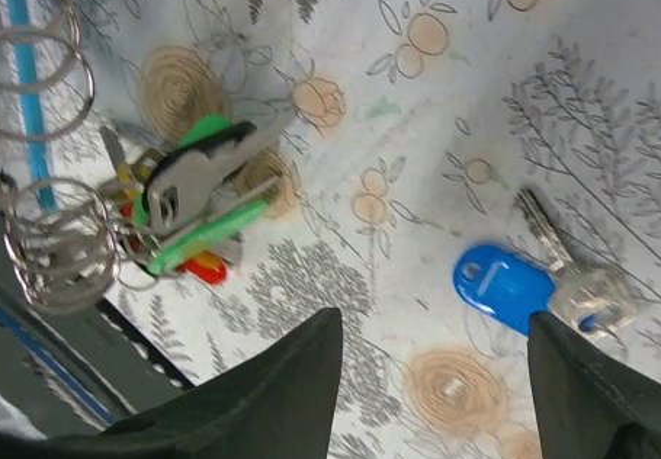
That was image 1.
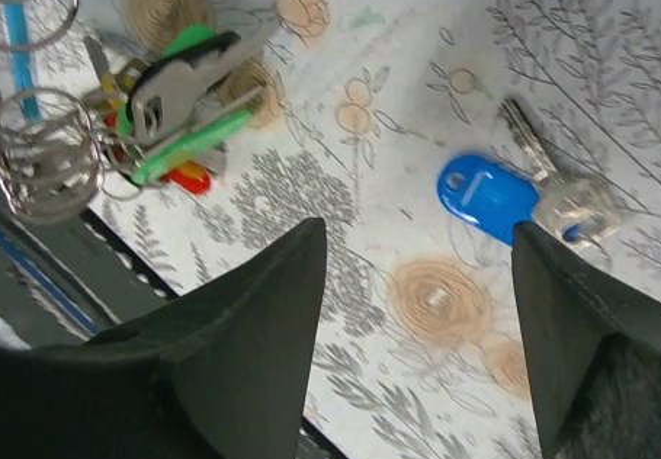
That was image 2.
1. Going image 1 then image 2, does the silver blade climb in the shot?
Yes.
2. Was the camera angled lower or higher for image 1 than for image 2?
Higher.
